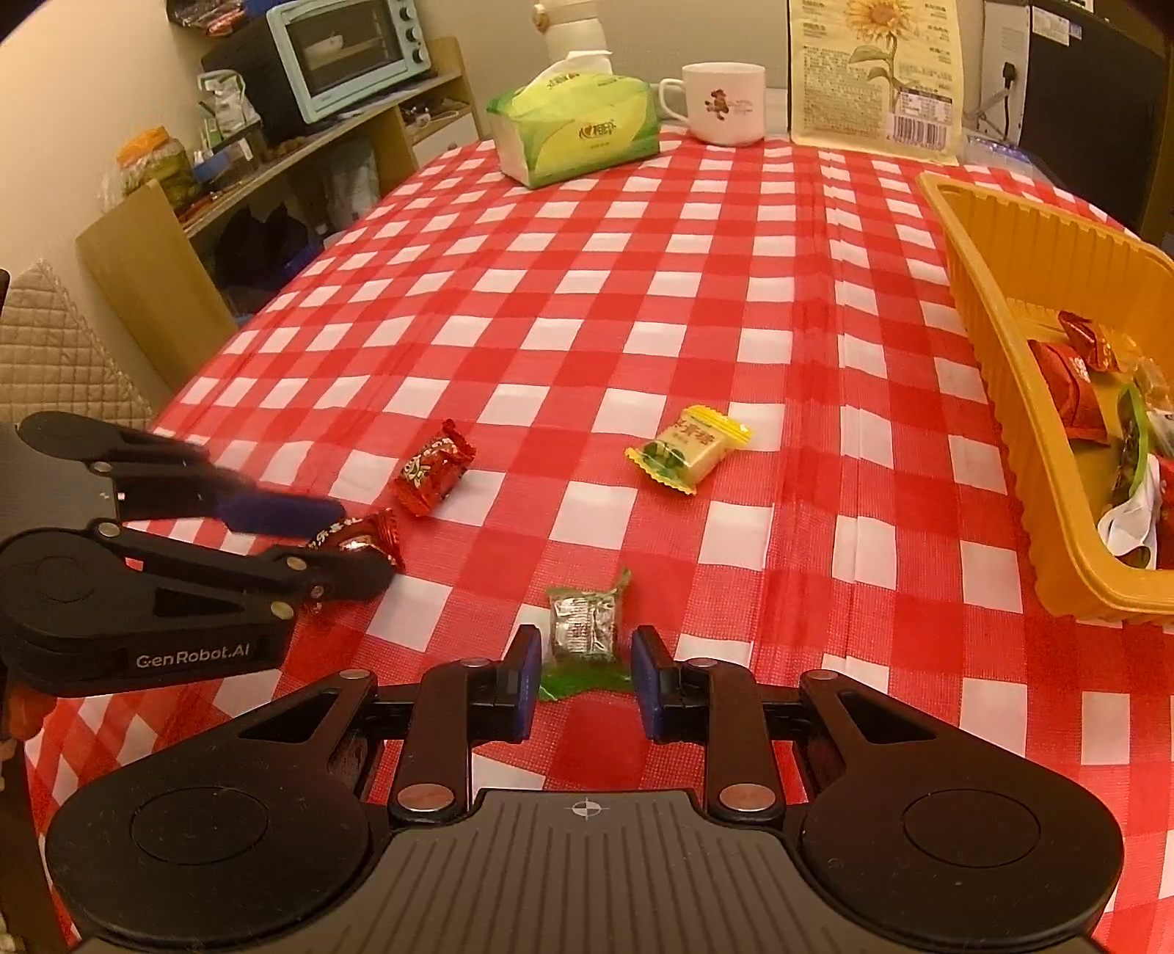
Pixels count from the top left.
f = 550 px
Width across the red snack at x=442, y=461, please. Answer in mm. roughly 21 millimetres
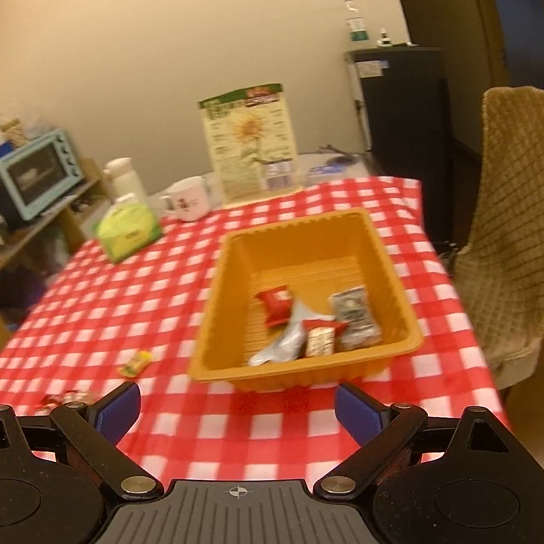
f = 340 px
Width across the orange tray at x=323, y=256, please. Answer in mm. roughly 216 millimetres
